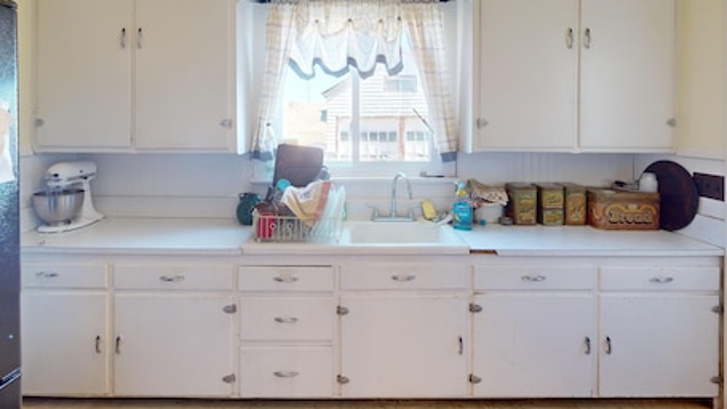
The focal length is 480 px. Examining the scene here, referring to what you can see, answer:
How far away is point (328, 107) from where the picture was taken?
2.86 metres

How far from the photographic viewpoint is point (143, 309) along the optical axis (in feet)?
7.23

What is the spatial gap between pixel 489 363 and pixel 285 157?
1.44 meters

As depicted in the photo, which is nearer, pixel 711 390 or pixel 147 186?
pixel 711 390

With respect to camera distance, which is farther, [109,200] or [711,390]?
[109,200]

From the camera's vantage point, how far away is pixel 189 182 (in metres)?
2.81

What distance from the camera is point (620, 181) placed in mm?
2886

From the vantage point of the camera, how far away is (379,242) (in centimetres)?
269

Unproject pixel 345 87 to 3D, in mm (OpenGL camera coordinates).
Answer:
(-107, 709, -2855)

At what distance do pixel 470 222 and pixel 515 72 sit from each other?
0.83m

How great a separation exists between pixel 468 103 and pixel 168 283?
5.84 feet

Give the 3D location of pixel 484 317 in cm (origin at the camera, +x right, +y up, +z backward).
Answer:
(56, -52, -224)

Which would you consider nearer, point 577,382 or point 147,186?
point 577,382

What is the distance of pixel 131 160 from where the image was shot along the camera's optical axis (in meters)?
2.78

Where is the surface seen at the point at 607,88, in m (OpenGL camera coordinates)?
(1.28, 0.61, -2.51)

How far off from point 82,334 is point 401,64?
7.07ft

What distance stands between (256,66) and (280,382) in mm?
1731

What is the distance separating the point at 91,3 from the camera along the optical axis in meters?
2.40

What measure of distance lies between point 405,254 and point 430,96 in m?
1.01

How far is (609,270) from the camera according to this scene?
2.24 metres

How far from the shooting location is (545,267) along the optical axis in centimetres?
224
